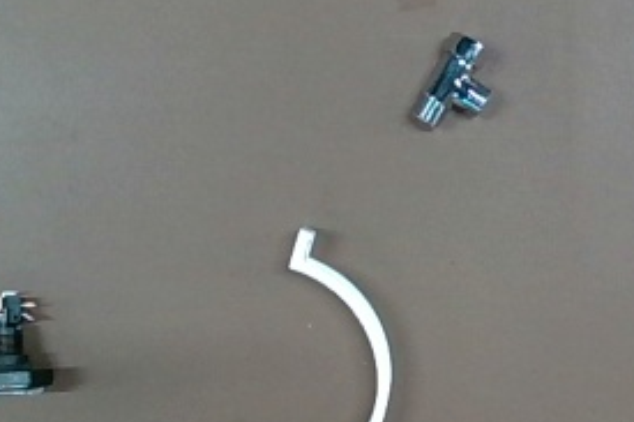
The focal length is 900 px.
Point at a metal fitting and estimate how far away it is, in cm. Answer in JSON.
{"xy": [453, 86], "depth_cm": 54.7}
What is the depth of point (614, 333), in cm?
57.1
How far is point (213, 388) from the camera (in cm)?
57.8
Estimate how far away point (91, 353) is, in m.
0.578
